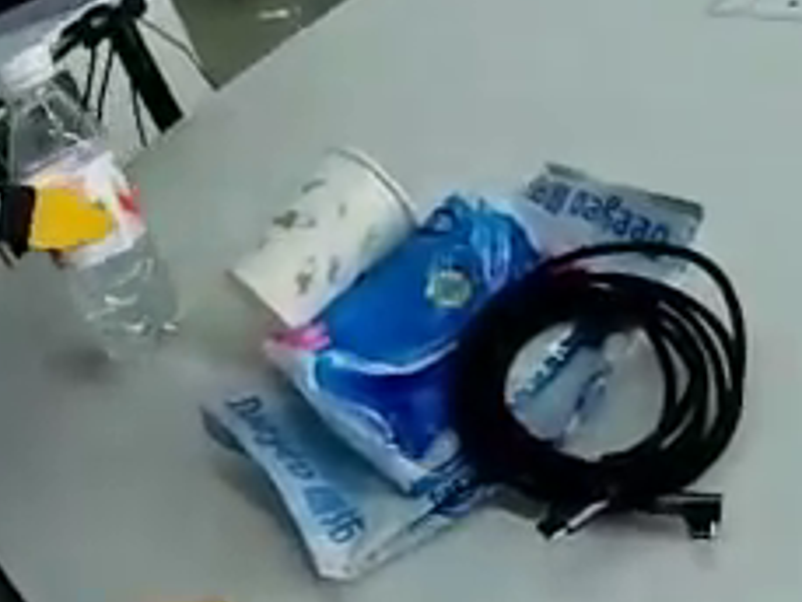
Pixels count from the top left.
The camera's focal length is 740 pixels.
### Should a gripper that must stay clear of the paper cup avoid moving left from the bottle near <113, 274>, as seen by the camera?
No

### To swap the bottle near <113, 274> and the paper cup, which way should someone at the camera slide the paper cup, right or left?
Left

